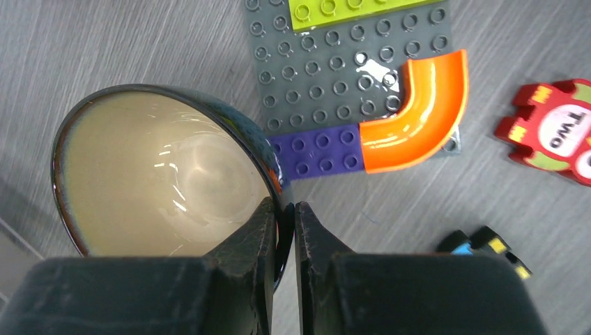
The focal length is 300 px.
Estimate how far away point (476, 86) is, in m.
0.194
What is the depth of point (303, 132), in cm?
19.8
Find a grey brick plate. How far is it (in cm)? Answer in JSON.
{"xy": [334, 77], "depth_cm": 19.4}
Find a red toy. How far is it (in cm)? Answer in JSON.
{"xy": [550, 132], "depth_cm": 17.7}
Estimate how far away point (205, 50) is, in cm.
21.6
